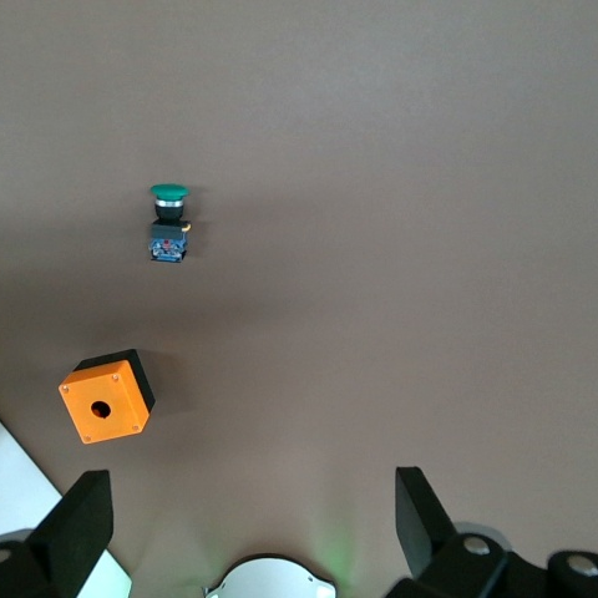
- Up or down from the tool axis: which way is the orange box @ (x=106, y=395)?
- Down.
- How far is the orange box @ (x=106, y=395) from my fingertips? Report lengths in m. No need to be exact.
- 0.41 m.
